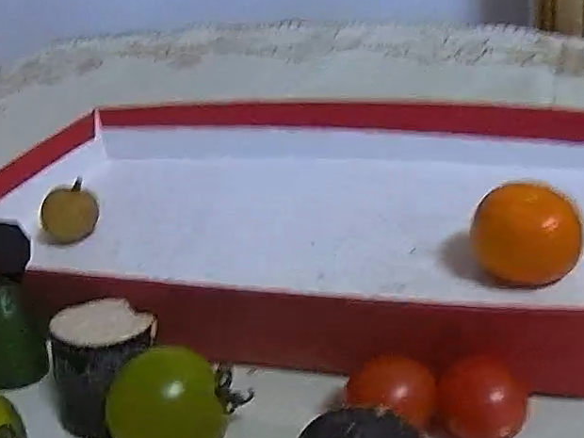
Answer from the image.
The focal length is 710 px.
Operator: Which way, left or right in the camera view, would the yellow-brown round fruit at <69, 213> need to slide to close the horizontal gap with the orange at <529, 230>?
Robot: Right
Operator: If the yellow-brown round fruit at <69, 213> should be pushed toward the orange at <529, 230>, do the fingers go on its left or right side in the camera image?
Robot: Left
